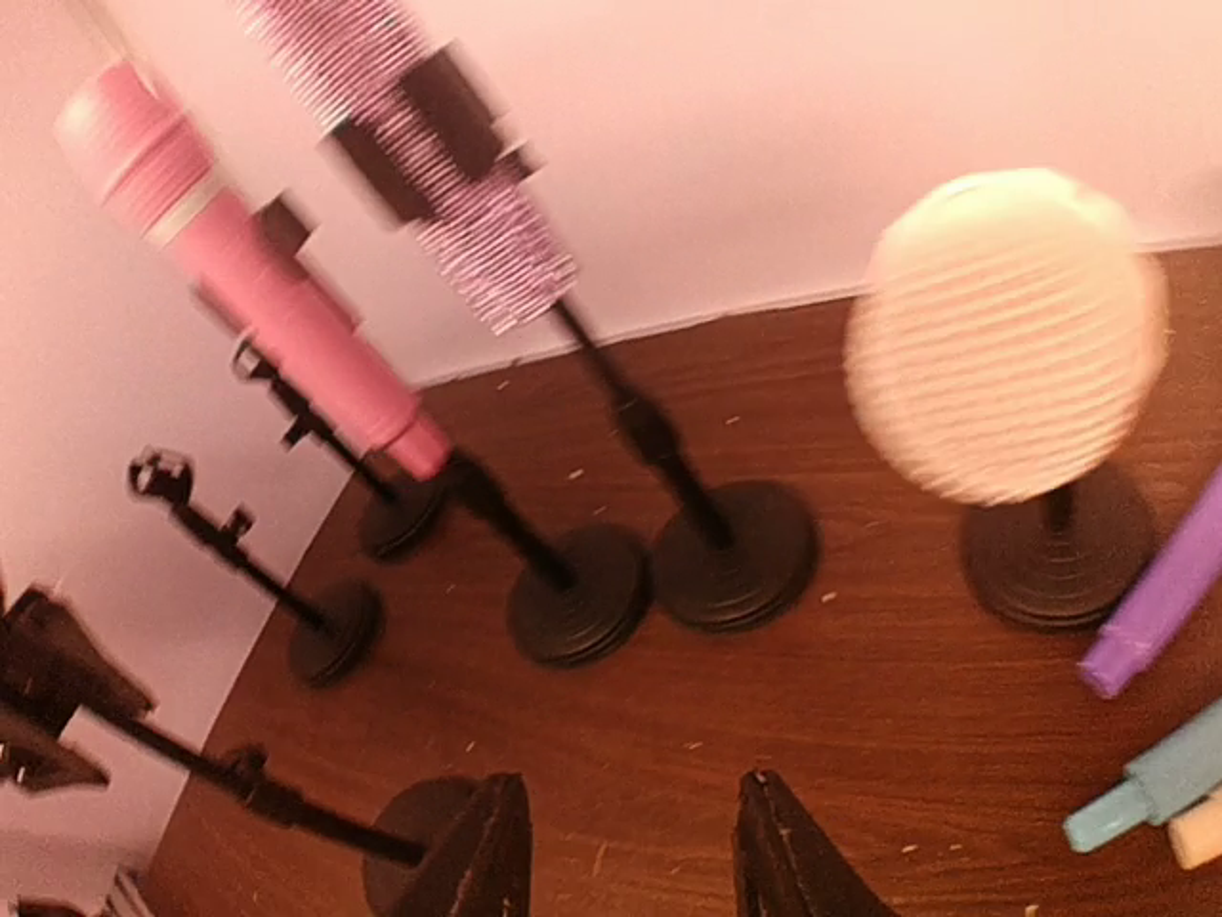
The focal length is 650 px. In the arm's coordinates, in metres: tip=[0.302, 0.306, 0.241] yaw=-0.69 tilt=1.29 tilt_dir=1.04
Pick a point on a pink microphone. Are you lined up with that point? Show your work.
Pink microphone: pixel (134, 144)
Where the gripper would land if it went straight down: (877, 905)
Offset right in the image ≈ -0.113 m
Offset up in the image ≈ 0.162 m
Image right, in the arm's axes = (cos(yaw), sin(yaw)) = (cos(-0.69), sin(-0.69)) = (0.771, -0.637)
Image up, in the arm's axes = (-sin(yaw), cos(yaw)) = (0.637, 0.771)
Move = offset right × image right + offset up × image up = -0.113 × (0.771, -0.637) + 0.162 × (0.637, 0.771) = (0.016, 0.197) m
New position = tip + move = (0.302, 0.306) + (0.016, 0.197) = (0.318, 0.503) m
Distance to move = √(0.016² + 0.197²) = 0.198 m
Lined up (within 0.02 m)? 0.198 ≥ 0.02, so no
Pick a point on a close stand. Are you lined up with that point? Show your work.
Close stand: pixel (1054, 558)
Where the gripper would land if it went straight down: (877, 905)
Offset right in the image ≈ 0.130 m
Offset up in the image ≈ 0.137 m
Image right, in the arm's axes = (cos(yaw), sin(yaw)) = (cos(-0.69), sin(-0.69)) = (0.771, -0.637)
Image up, in the arm's axes = (-sin(yaw), cos(yaw)) = (0.637, 0.771)
Move = offset right × image right + offset up × image up = 0.130 × (0.771, -0.637) + 0.137 × (0.637, 0.771) = (0.187, 0.023) m
New position = tip + move = (0.302, 0.306) + (0.187, 0.023) = (0.489, 0.329) m
Distance to move = √(0.187² + 0.023²) = 0.188 m
Lined up (within 0.02 m)? 0.188 ≥ 0.02, so no
